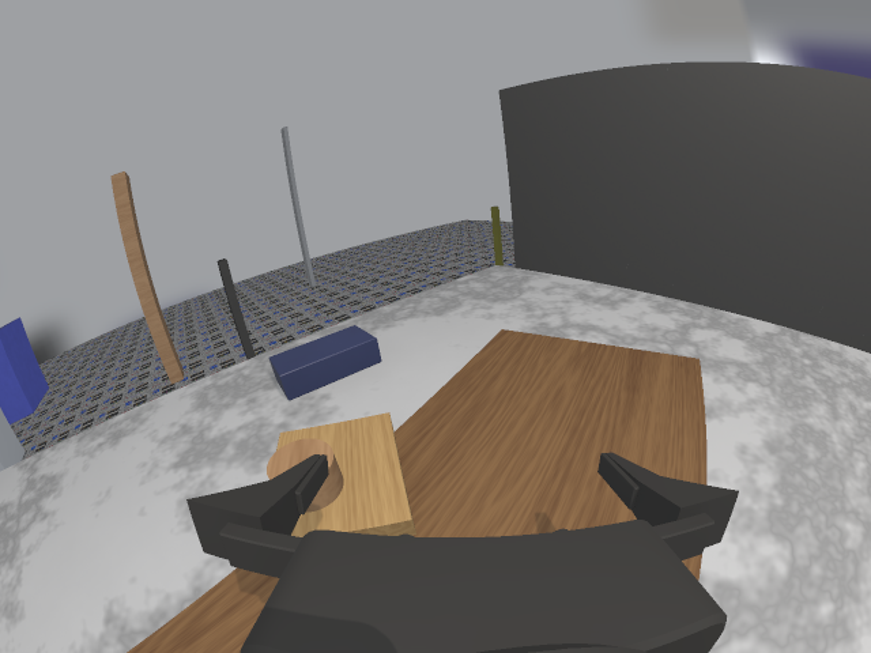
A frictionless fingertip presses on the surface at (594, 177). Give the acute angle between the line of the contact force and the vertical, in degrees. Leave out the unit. 90
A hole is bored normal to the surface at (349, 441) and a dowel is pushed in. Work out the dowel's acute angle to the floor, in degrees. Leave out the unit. 90
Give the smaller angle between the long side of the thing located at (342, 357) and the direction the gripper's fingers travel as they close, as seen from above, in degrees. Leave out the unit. 38
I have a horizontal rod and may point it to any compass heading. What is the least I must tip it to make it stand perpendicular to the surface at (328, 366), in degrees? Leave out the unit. 1
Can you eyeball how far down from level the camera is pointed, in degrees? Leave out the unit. 23
